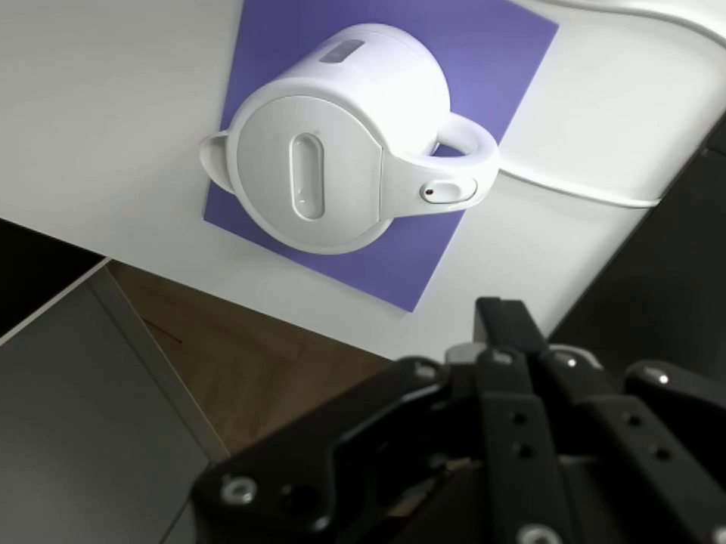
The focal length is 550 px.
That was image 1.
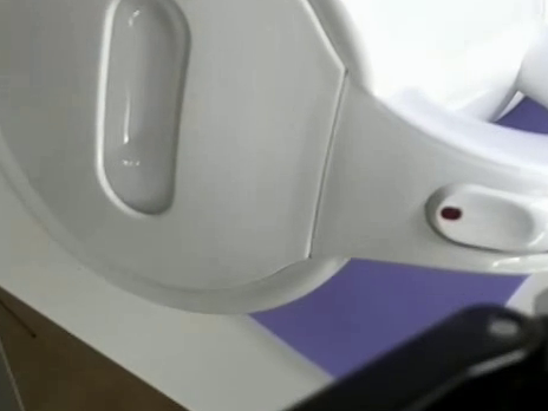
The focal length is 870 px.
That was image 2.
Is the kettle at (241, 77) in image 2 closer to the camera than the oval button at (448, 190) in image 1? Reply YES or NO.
YES
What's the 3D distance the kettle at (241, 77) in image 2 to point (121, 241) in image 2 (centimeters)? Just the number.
6.5
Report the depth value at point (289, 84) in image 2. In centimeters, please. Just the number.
20.3
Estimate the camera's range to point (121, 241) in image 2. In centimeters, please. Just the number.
24.7
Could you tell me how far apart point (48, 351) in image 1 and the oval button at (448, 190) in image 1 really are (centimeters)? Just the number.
150.7
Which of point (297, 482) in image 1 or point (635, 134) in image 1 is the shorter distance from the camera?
point (297, 482) in image 1
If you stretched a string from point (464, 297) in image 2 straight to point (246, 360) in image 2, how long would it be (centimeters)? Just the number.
14.6
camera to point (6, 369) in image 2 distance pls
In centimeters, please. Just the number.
186.3
